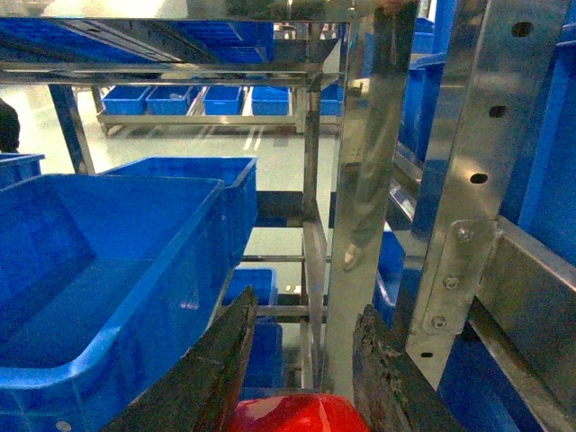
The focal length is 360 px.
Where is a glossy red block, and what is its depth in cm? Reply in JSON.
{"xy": [297, 415], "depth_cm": 7.8}
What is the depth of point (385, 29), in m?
0.194
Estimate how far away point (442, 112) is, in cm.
26.5
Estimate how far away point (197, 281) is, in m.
0.459
